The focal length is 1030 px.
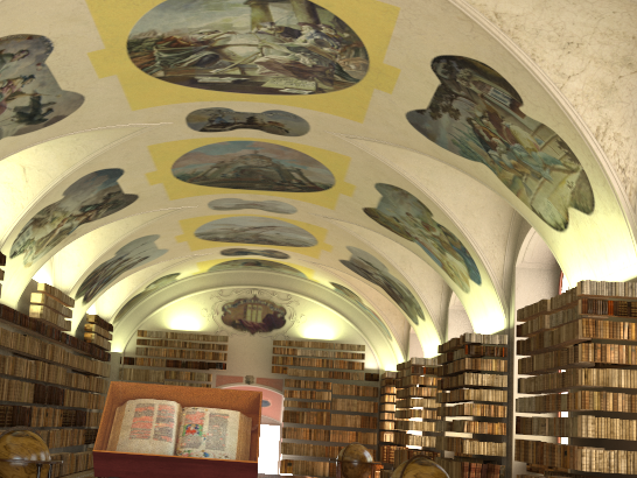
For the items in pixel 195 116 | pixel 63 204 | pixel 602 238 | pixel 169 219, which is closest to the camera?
pixel 602 238

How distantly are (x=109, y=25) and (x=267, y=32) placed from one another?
7.81 feet

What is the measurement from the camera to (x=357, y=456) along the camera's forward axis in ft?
83.6

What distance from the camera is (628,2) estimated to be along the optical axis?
1224 centimetres

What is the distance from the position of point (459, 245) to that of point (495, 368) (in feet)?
9.22

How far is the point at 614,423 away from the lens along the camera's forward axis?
13442mm

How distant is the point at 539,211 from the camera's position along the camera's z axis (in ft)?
56.3

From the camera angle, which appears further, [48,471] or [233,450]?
[48,471]

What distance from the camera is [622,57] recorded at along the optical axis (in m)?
13.2

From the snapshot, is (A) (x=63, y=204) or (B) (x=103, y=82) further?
(A) (x=63, y=204)

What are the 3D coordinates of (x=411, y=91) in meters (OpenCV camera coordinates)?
(1.45, -2.33, 16.46)

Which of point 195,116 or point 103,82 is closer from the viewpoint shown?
point 103,82

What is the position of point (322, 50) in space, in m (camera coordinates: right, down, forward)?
(0.06, -2.90, 15.91)

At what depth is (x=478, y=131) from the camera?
16.5m

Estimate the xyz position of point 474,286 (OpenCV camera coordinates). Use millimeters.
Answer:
(3452, 1049, 23522)

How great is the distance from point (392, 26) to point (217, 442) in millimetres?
8041

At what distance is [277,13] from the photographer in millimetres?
14733

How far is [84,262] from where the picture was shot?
28960 mm

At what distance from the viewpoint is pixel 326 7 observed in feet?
46.9

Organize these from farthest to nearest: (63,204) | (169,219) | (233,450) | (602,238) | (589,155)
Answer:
(169,219)
(63,204)
(602,238)
(589,155)
(233,450)

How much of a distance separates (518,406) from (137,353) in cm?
2323

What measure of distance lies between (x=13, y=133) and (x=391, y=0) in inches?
290

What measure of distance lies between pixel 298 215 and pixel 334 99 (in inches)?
414
